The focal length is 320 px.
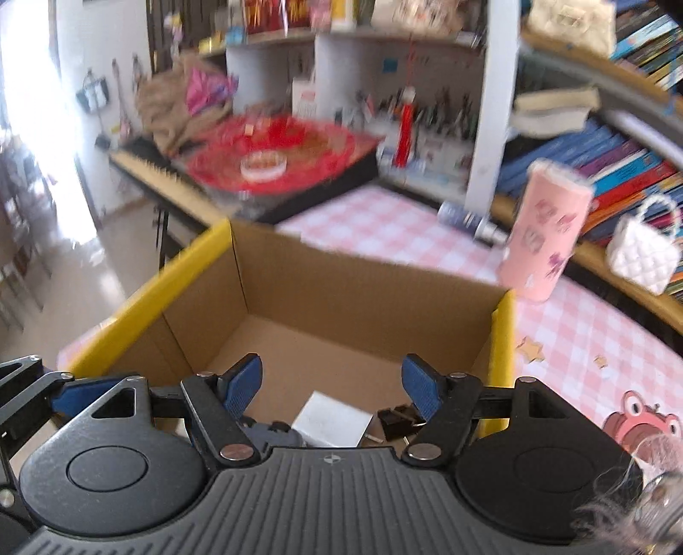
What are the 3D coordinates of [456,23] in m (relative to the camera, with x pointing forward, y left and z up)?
(0.351, -0.201, 0.417)

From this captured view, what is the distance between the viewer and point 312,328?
12.16 inches

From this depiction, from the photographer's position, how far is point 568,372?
269 millimetres

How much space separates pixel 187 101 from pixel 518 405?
3.472 feet

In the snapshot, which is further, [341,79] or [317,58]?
[341,79]

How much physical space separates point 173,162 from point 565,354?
2.496 feet

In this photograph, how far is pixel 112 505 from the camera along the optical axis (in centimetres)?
3.4

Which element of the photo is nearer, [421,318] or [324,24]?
[421,318]

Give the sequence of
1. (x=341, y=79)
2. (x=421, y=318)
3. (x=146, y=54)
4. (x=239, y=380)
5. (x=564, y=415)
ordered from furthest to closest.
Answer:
(x=146, y=54), (x=341, y=79), (x=421, y=318), (x=239, y=380), (x=564, y=415)

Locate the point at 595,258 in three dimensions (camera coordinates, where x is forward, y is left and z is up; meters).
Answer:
(0.361, -0.405, 0.038)

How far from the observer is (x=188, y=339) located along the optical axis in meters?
0.249

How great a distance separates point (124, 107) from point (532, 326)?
100.30 inches

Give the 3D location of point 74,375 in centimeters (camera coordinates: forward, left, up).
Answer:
(14.4, 15.8, -5.7)

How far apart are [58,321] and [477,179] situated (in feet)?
6.429

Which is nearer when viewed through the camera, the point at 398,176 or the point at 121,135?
the point at 398,176

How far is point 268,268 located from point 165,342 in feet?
0.357

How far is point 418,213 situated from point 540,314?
10.24 inches

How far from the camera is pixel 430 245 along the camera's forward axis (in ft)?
1.436

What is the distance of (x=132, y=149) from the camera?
83.9 cm

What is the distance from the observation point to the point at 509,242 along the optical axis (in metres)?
0.352

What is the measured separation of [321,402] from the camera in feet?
0.763

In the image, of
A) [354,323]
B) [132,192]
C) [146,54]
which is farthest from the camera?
[132,192]

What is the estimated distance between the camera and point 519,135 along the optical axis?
0.415 metres
